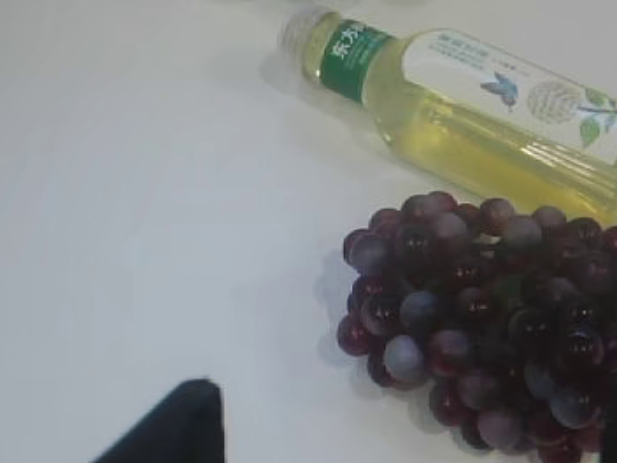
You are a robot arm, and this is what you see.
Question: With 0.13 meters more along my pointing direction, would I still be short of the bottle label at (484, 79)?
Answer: Yep

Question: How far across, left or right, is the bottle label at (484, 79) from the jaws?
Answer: 38 millimeters to the right

